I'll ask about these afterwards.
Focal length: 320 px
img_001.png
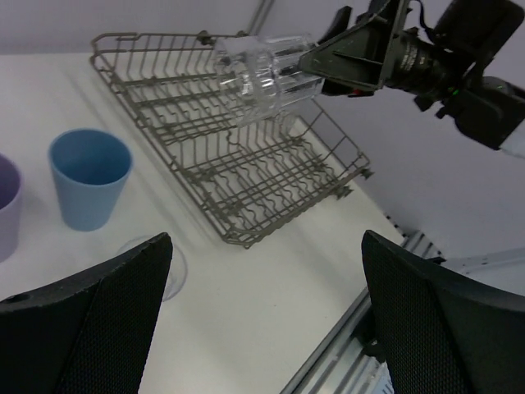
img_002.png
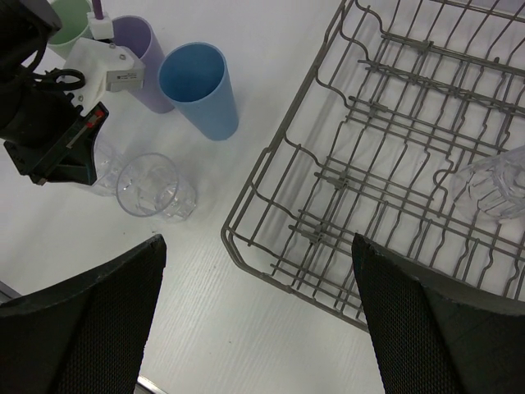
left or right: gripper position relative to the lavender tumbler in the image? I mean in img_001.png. Right.
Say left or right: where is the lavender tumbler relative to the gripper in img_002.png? Left.
